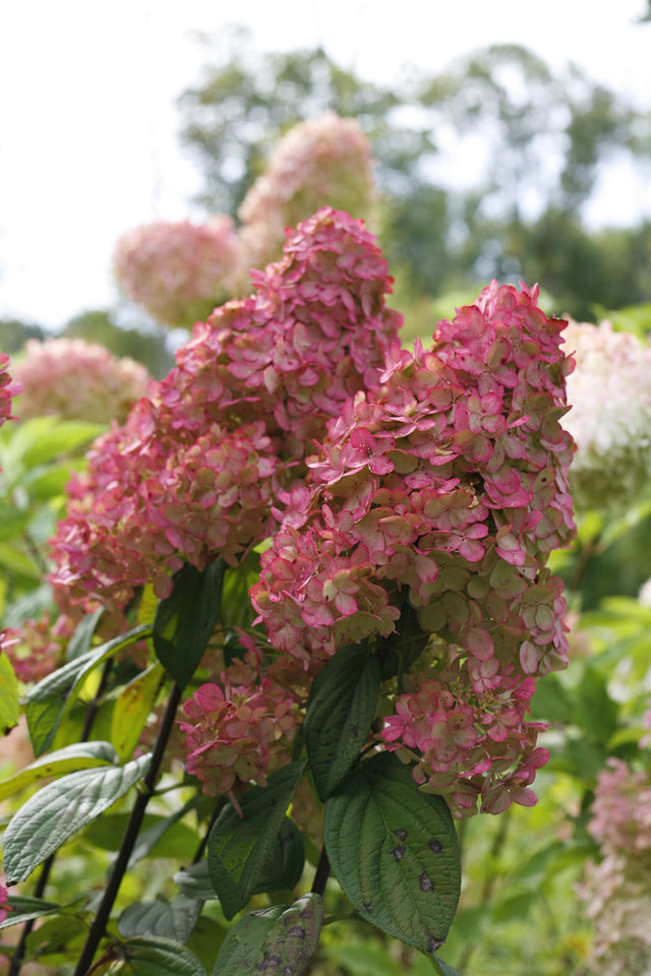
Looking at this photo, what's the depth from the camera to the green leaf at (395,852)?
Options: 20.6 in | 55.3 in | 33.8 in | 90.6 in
20.6 in
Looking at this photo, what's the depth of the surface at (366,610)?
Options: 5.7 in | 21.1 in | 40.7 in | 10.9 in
21.1 in
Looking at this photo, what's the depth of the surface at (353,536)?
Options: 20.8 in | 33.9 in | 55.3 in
20.8 in
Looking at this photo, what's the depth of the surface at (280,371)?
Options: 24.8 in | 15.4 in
24.8 in
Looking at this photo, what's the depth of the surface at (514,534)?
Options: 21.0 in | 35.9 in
21.0 in
